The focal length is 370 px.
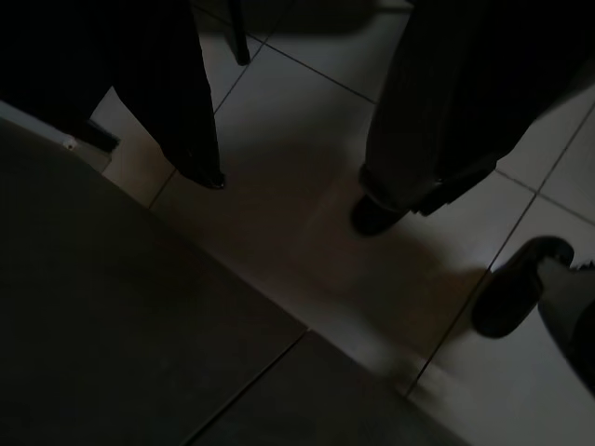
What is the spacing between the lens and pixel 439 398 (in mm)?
554

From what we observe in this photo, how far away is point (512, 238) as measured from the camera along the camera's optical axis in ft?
1.869

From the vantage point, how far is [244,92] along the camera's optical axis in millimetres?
695

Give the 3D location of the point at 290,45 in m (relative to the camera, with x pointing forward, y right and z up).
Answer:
(0.688, -0.012, 0.329)

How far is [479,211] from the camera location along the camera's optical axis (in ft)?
1.909

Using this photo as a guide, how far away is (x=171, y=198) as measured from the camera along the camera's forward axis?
27.50 inches

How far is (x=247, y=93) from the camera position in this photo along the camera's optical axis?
0.694m

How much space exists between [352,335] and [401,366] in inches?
3.46

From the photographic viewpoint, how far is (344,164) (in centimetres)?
63.2

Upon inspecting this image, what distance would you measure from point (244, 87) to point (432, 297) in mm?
499

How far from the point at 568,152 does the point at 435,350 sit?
0.374 meters

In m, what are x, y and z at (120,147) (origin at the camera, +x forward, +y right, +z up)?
(0.732, -0.350, 0.149)

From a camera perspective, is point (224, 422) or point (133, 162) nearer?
point (224, 422)

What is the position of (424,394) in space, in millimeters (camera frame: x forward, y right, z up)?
(558, 194, -263)

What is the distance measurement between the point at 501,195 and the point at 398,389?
0.344 m

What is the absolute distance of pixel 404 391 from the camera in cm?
56.0

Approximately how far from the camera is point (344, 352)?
58.5cm

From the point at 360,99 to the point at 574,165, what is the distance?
35.3 cm

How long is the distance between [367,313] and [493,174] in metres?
0.299

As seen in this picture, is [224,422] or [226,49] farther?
[226,49]

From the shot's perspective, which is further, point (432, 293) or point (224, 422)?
point (432, 293)
